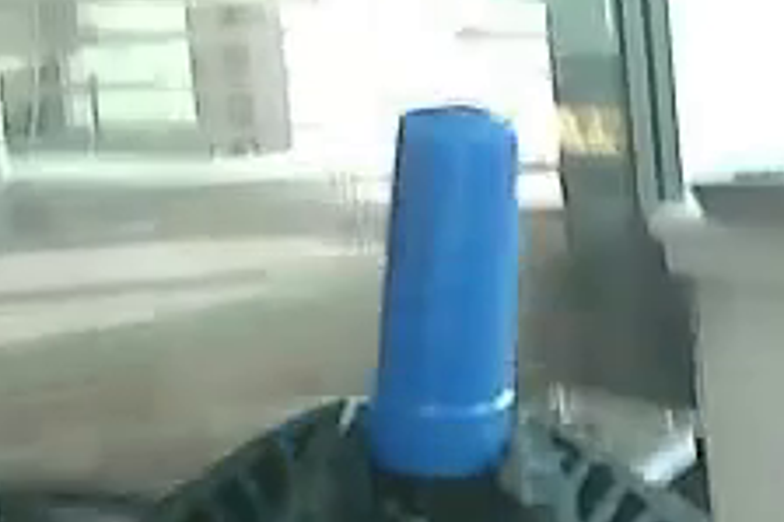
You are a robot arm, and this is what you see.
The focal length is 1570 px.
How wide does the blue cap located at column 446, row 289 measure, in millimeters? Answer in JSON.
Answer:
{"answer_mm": 10}
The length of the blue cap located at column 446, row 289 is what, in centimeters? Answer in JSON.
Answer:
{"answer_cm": 2.8}
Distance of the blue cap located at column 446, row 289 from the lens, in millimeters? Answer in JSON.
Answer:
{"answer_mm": 120}
